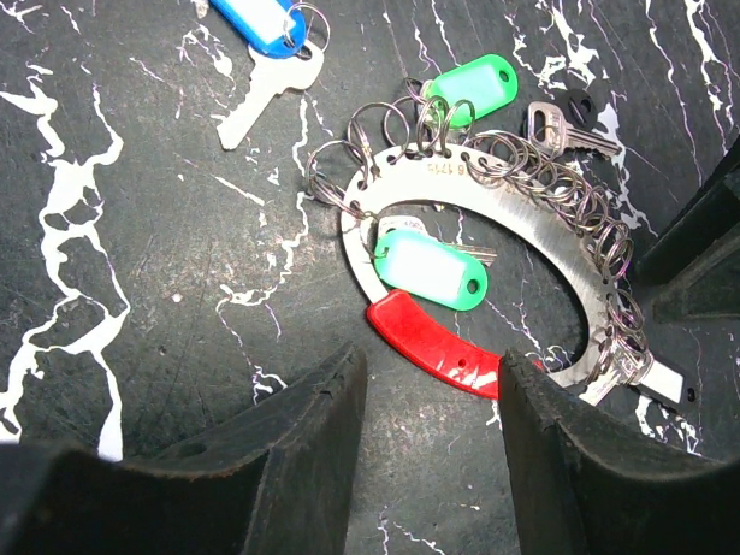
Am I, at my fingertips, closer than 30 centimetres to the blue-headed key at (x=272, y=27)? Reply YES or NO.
YES.
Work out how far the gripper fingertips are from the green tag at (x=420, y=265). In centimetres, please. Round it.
6
